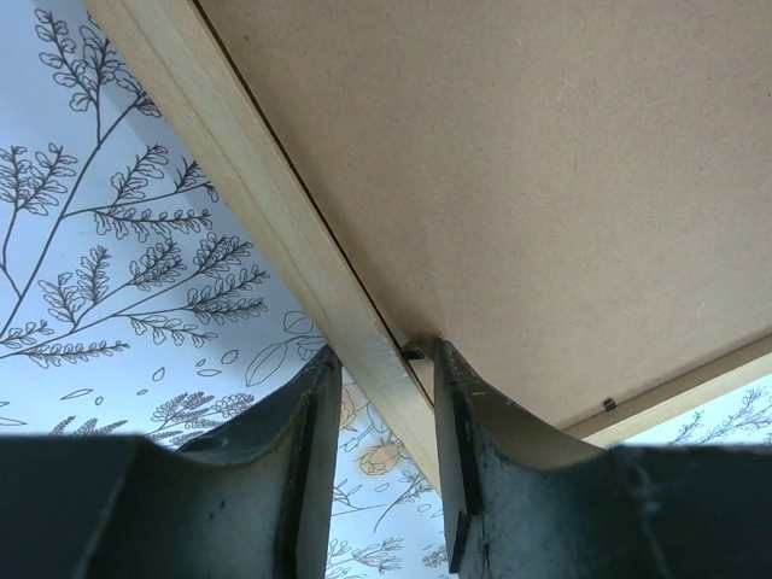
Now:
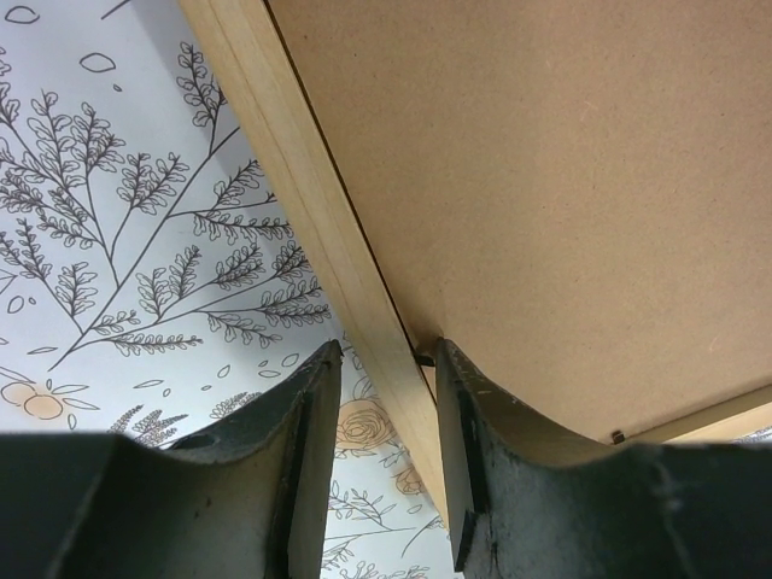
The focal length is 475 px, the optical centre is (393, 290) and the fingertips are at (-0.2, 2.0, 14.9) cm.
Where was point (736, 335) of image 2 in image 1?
[724, 298]
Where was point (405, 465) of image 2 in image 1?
[367, 447]
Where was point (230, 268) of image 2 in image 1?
[147, 267]
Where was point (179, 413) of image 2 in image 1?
[116, 419]
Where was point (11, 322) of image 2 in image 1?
out of view
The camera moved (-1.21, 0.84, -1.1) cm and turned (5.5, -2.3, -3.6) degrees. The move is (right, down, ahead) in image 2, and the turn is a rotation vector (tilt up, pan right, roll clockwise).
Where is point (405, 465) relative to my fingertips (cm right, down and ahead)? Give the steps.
Match in image 1: (367, 447)
Lens distortion: small
With the camera's turn undone = (367, 447) rotated by (-5.5, 2.3, 3.6) degrees = (374, 498)
Disparity in y = 498 − 465 = 33 px
Pixels from centre = 498 − 290 = 208 px
Depth = (focal length × move down − pixels from centre × move ahead) ÷ disparity = (475 × 0.84 − 208 × (-1.1)) ÷ 33 = (399 − (-228.8)) ÷ 33 = 627.8 ÷ 33 = 19.0 cm
Right of the camera = (x − centre x) × depth ÷ focal length = (405 − 393) × 19.0 ÷ 475 = 0.5 cm
Down from the camera = (y − centre y) × depth ÷ focal length = (465 − 290) × 19.0 ÷ 475 = 7.0 cm
Offset = (right, down, depth) − fingertips = (0.5, 7.0, 19.0) − (-0.2, 2.0, 14.9) = (0.7, 5.0, 4.1) cm
Is that point where the fingertips would close? no
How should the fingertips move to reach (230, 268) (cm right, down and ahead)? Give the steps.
Match in image 1: (147, 267)
Lens distortion: small
With the camera's turn undone = (147, 267) rotated by (-5.5, 2.3, 3.6) degrees = (172, 298)
Disparity in x = 172 − 230 = -58 px
Pixels from centre = 172 − 393 = -221 px
Depth = (focal length × move right − pixels from centre × move ahead) ÷ disparity = (475 × (-1.21) − (-221) × (-1.1)) ÷ (-58) = (-574.75 − 243.1) ÷ (-58) = -817.85 ÷ (-58) = 14.1 cm
Right of the camera = (x − centre x) × depth ÷ focal length = (230 − 393) × 14.1 ÷ 475 = -4.8 cm
Down from the camera = (y − centre y) × depth ÷ focal length = (268 − 290) × 14.1 ÷ 475 = -0.7 cm
Offset = (right, down, depth) − fingertips = (-4.8, -0.7, 14.1) − (-0.2, 2.0, 14.9) = (-4.6, -2.7, -0.8) cm
Is that point where the fingertips would close? no
